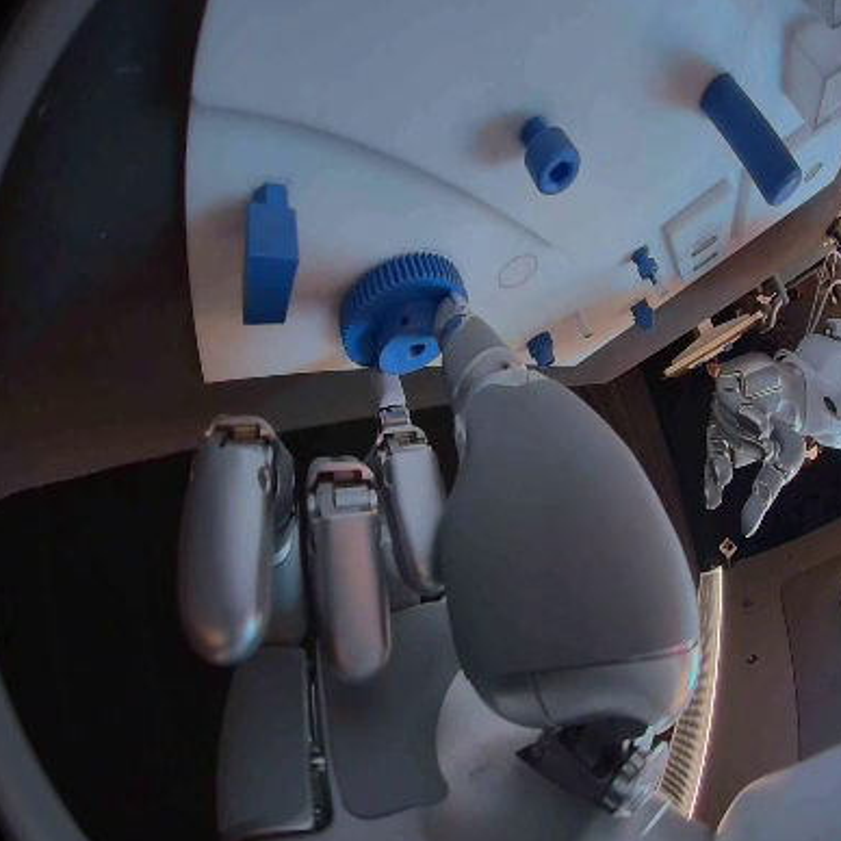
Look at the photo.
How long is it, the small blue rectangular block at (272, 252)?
3.1 cm

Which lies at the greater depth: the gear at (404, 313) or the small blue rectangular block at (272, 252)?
the gear

